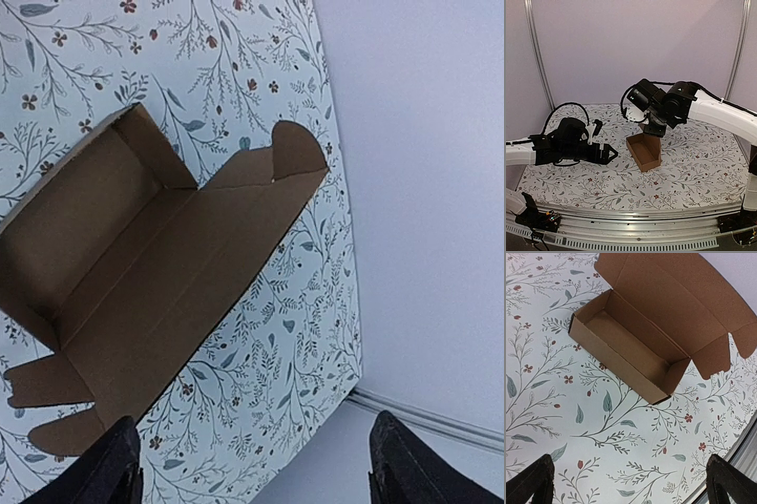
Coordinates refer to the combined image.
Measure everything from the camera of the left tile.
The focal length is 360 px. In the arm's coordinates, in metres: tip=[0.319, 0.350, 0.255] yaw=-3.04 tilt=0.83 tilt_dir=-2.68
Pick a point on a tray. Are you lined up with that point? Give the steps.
Tray: pixel (70, 252)
Spot straight below the gripper: (43, 283)
Error right in the image: about 0.028 m
Error up in the image: about 0.022 m
Image right, in the arm's axes = (cos(yaw), sin(yaw)) = (cos(-3.04), sin(-3.04)) = (-0.995, -0.101)
Image up, in the arm's axes = (-sin(yaw), cos(yaw)) = (0.101, -0.995)
Move = error right * image right + error up * image up = 0.028 * (-0.995, -0.101) + 0.022 * (0.101, -0.995) = (-0.026, -0.025) m
Goal = tip + move = (0.319, 0.350) + (-0.026, -0.025) = (0.293, 0.325) m
Length of the move = sqrt((-0.026)^2 + (-0.025)^2) = 0.036 m
Lined up (within 0.02 m)? 0.036 >= 0.02, so no
